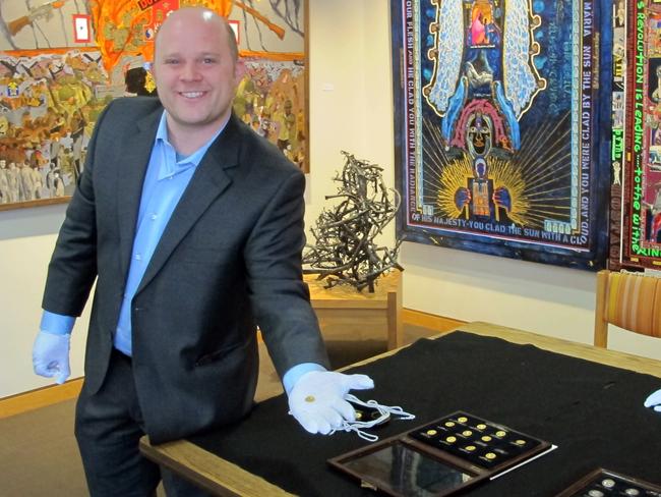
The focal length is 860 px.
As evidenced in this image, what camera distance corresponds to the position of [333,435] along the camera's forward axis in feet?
5.40

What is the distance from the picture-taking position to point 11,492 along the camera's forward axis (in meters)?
2.97

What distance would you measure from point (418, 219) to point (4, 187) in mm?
2161

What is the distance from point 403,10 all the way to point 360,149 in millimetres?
844

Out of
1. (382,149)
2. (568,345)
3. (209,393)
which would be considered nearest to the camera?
(209,393)

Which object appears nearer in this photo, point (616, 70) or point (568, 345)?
point (568, 345)

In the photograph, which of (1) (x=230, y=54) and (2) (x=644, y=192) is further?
(2) (x=644, y=192)

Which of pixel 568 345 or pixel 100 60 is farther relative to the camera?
pixel 100 60

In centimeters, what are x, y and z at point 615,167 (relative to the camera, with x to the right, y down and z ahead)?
(125, -35, 375)

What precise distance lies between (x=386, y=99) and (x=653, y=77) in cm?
162

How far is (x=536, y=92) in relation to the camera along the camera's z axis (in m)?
4.02

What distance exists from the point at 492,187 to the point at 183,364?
281cm

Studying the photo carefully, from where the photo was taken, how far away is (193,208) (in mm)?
1758

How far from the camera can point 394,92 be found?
4672 millimetres

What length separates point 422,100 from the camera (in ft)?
14.9

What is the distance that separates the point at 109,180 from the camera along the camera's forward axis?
6.18 feet

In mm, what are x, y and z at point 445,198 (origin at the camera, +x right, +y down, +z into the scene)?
(608, -265, 4508)

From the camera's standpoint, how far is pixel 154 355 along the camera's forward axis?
178cm

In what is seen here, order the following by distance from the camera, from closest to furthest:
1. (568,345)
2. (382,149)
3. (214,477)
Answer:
(214,477) → (568,345) → (382,149)

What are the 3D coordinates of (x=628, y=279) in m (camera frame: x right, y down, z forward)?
(0.85, 0.09, 2.43)

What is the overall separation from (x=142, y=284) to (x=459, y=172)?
2889 millimetres

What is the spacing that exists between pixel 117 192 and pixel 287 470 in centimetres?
73

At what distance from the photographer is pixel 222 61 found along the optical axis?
5.90 ft
